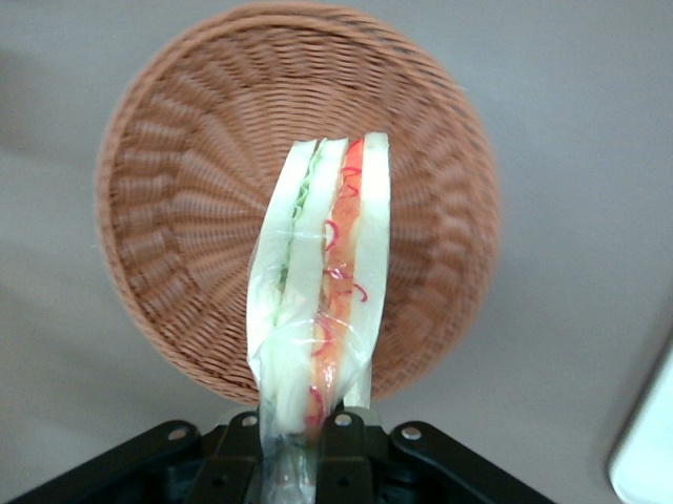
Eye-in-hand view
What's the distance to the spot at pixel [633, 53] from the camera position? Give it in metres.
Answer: 0.290 m.
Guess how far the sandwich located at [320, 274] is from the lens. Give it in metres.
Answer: 0.148 m.
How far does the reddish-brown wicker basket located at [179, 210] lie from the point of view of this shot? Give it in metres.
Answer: 0.345 m.
